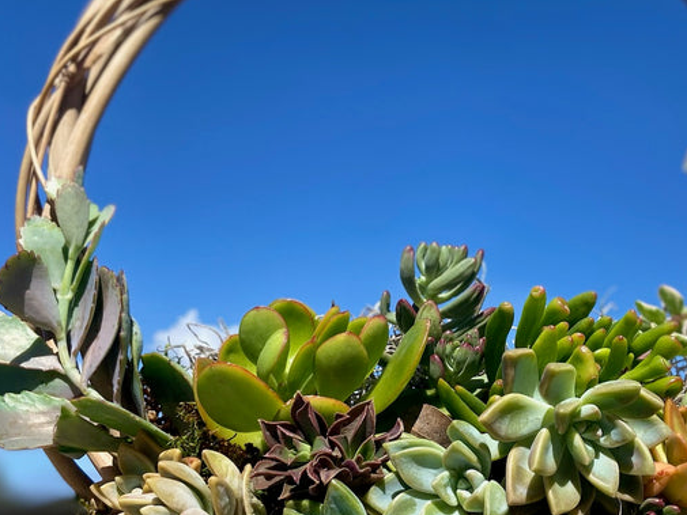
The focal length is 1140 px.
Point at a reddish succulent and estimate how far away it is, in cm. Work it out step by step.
Pixel: (320, 451)
Endpoints: (252, 470), (400, 432)
Span in pixels = √((400 - 252)² + (470 - 432)²) = 153 px
Real span ≈ 4.7 cm
Depth = focal length × real span / span in pixels = 1140 × 4.7 / 153 = 35.0 cm
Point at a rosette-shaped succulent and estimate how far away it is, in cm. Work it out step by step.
Pixel: (301, 367)
Endpoints: (195, 389), (426, 340)
Span in pixels = √((426 - 195)² + (389 - 340)²) = 236 px
Real span ≈ 7.6 cm
Depth = focal length × real span / span in pixels = 1140 × 7.6 / 236 = 36.7 cm
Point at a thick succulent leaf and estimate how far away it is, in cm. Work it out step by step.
Pixel: (104, 322)
Endpoints: (91, 377), (114, 273)
Span in pixels = √((114 - 91)² + (377 - 273)²) = 107 px
Real span ≈ 3.6 cm
Depth = focal length × real span / span in pixels = 1140 × 3.6 / 107 = 38.4 cm
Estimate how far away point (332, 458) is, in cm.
35.1
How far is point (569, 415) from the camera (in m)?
0.332
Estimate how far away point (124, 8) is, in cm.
48.7
